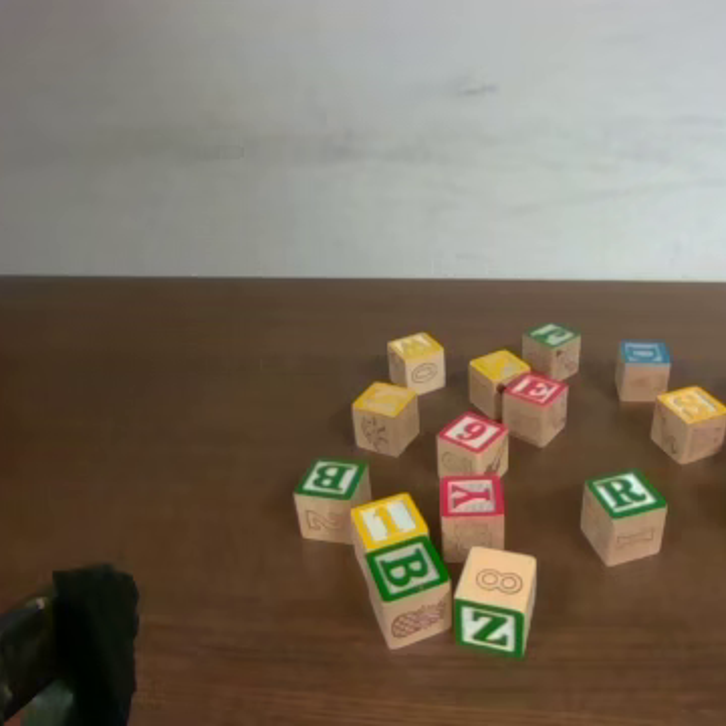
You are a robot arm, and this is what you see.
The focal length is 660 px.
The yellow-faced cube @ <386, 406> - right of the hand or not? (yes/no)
No
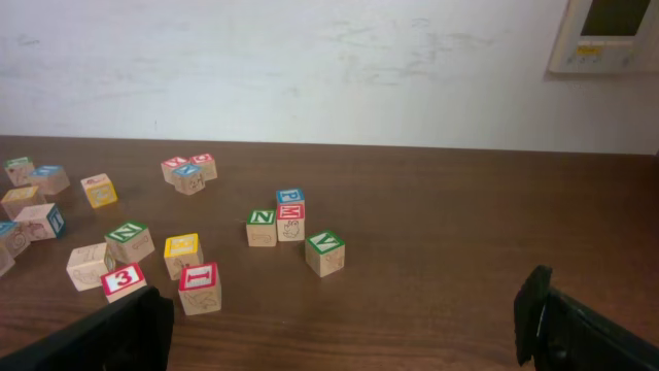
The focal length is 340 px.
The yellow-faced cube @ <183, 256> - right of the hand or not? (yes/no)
No
